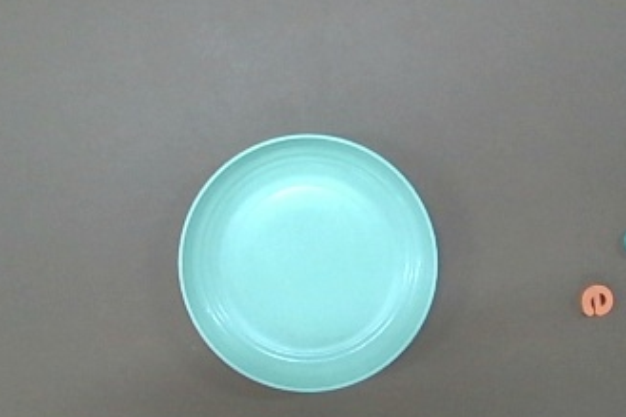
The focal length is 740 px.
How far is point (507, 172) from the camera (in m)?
0.585
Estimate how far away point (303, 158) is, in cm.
57.3
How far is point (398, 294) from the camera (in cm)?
57.5
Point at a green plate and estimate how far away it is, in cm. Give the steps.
Position in the image: (311, 256)
Edges: (179, 263), (436, 263)
Size in the image = 436 - 179 = 257 px
Actual size ≈ 19.6 cm
Distance = focal length * actual size / size in the image = 740 * 19.6 / 257 = 56.4 cm
